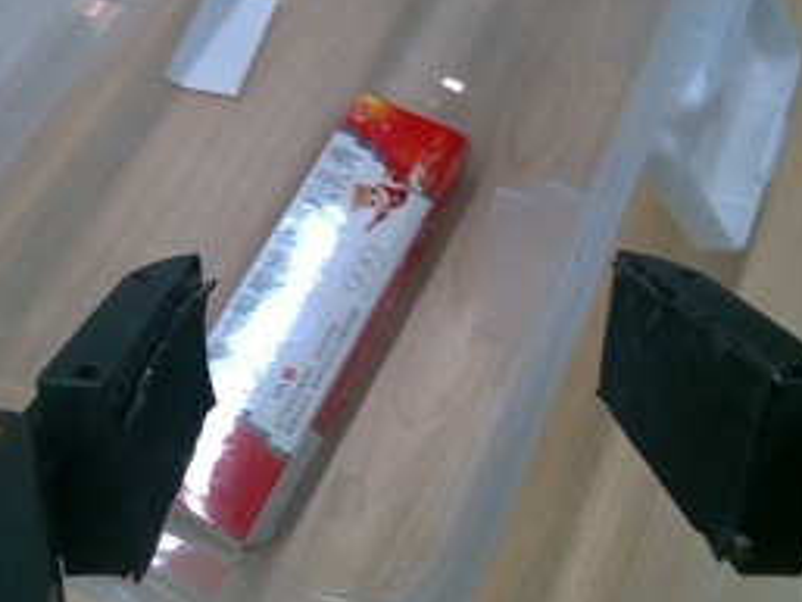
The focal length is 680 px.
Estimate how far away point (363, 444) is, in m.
0.210
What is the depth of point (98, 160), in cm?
26.2
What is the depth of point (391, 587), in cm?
19.4
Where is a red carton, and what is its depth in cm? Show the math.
Position in the image: (307, 307)
Edge pixels: (203, 519), (407, 112)
Span in pixels = √((407 − 203)² + (519 − 112)²) = 455 px
True span ≈ 13.9 cm
Depth = focal length × true span ÷ span in pixels = 680 × 13.9 ÷ 455 = 20.8 cm
